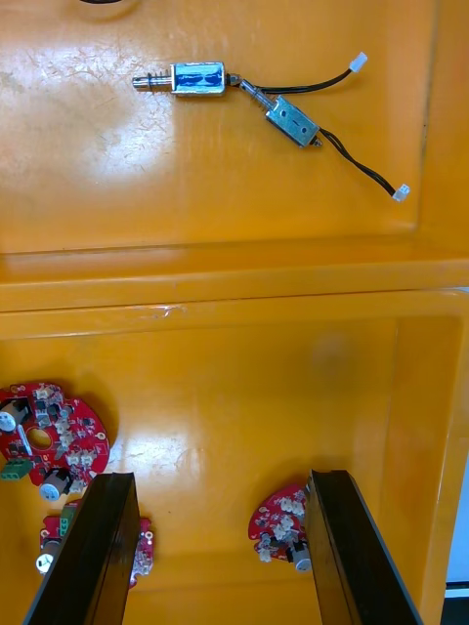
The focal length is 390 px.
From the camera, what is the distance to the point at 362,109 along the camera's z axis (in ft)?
0.76

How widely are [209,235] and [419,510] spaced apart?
235 millimetres

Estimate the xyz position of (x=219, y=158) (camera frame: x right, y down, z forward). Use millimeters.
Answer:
(-4, -89, 236)

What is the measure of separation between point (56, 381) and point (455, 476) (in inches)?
10.73

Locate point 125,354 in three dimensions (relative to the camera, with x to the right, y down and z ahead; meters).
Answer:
(-0.070, 0.037, 0.271)

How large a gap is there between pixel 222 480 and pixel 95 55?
0.31m

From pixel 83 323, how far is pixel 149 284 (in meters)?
0.04

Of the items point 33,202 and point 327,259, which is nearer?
point 327,259

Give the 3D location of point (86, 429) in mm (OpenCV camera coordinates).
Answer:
(-99, 89, 271)

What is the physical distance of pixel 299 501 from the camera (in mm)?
299

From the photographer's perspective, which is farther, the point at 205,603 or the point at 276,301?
the point at 205,603

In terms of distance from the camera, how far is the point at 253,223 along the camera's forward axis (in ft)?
0.82

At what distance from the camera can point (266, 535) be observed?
308mm

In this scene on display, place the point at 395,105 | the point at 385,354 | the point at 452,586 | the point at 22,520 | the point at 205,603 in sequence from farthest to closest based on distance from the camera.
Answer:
the point at 452,586 > the point at 205,603 > the point at 22,520 > the point at 385,354 > the point at 395,105

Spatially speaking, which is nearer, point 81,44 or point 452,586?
point 81,44

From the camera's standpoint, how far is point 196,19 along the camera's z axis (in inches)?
8.40

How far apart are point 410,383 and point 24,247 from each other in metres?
0.28

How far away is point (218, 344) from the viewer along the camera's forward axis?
272 millimetres

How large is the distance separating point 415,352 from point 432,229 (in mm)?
81

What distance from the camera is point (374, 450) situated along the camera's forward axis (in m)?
0.30

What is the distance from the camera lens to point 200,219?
24.6cm

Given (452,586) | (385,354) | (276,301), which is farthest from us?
(452,586)

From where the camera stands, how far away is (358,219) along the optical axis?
9.87 inches
